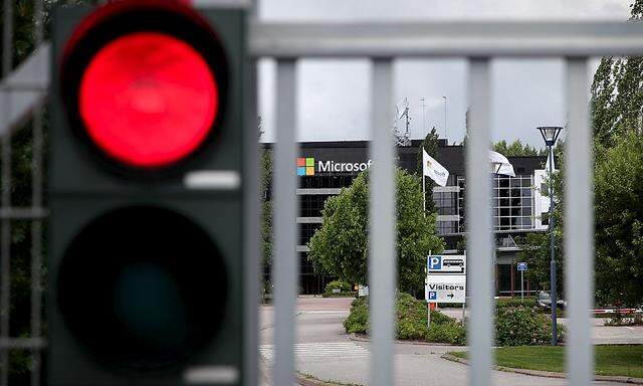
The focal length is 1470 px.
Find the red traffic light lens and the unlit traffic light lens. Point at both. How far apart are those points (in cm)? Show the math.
Red traffic light lens: pixel (148, 100), depth ≈ 211.2 cm
Unlit traffic light lens: pixel (143, 288), depth ≈ 211.2 cm
Gap across the image ≈ 27.1 cm
Depth gap = 211.2 − 211.2 = 0.0 cm
Straight-line distance = √(gap across the image² + depth gap²) = √(27.1² + 0.0²) = 27.1 cm
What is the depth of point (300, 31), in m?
2.15
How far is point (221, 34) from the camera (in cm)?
211.3
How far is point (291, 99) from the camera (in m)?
2.15
